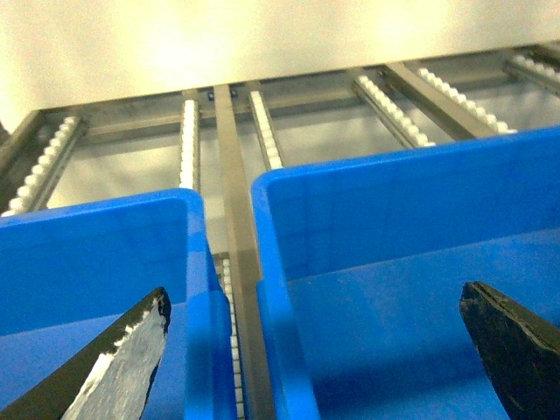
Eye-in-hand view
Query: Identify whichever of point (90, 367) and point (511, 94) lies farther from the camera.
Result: point (511, 94)
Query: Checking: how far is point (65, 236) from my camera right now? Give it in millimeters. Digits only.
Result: 316
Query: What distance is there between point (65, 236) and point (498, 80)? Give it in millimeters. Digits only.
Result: 1090
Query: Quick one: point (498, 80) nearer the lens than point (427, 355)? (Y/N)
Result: N
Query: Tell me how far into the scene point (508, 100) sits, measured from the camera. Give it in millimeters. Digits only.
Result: 992
